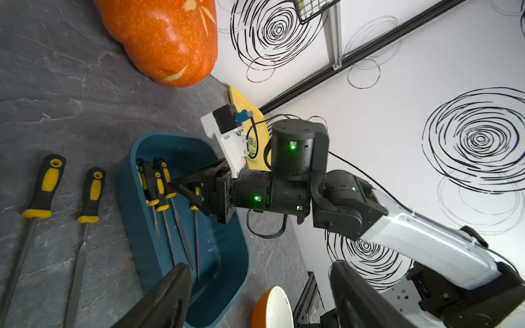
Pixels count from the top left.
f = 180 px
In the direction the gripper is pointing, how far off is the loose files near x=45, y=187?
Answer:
87 mm
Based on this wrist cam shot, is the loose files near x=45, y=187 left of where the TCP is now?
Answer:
yes
